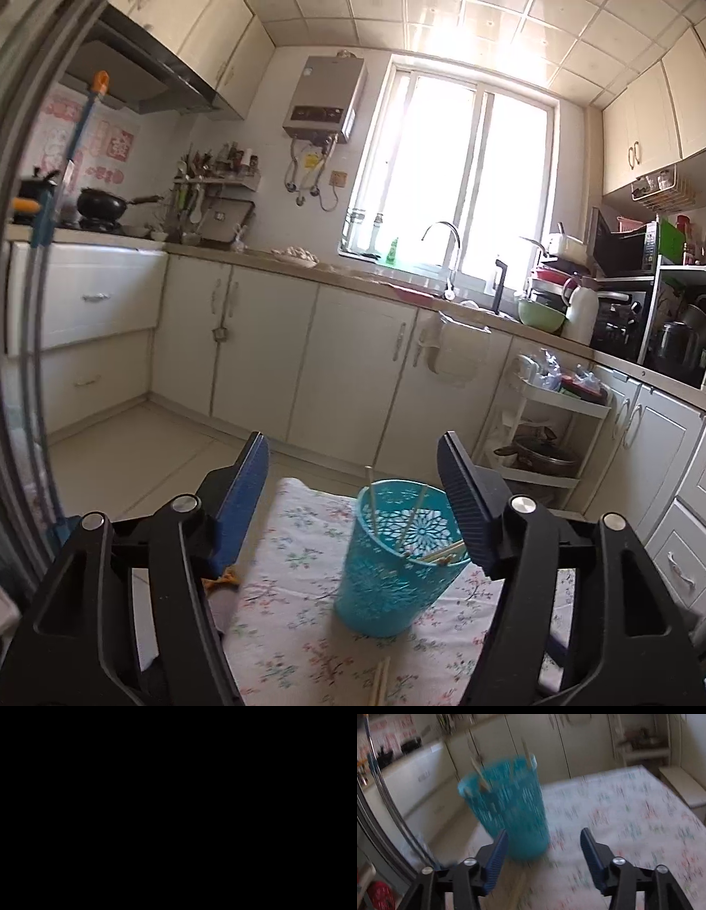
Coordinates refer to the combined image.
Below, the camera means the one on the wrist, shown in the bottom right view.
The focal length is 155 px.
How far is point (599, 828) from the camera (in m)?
0.280
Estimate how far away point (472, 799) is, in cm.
18.8
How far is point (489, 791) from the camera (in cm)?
17.8
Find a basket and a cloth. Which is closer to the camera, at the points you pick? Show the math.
Basket: at (507, 806), depth ≈ 19.5 cm
Cloth: at (632, 826), depth ≈ 25.2 cm
Depths: 19.5 < 25.2
Closer to the camera: basket
